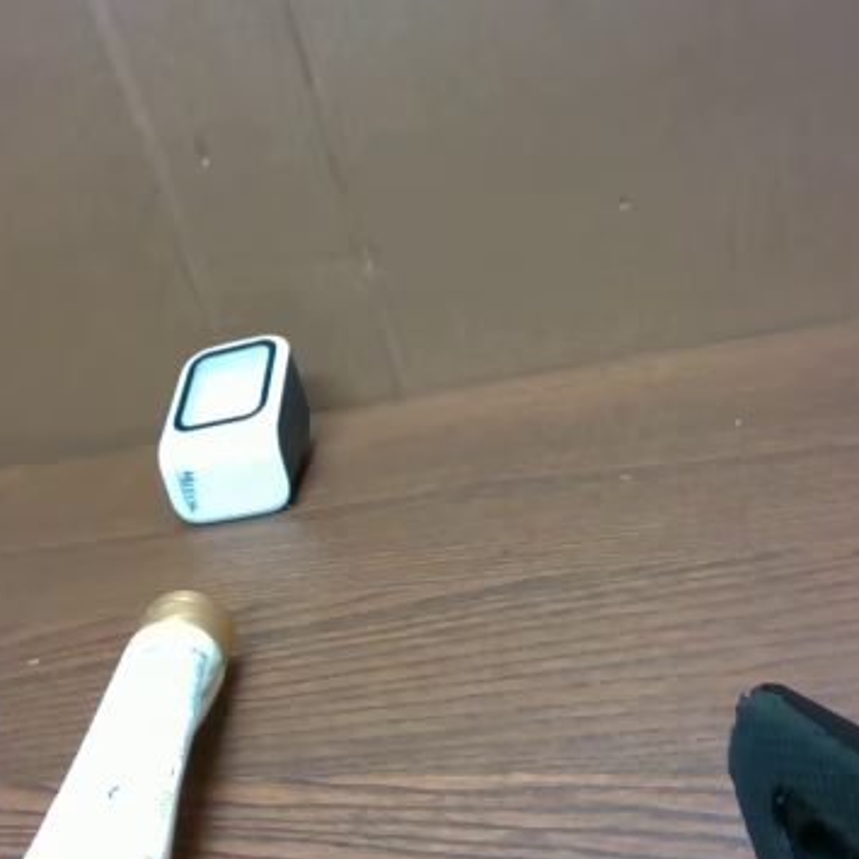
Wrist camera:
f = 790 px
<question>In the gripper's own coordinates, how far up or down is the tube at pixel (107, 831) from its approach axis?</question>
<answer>Down: 18.2 centimetres</answer>
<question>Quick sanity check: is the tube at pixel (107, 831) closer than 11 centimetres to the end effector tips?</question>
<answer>No</answer>
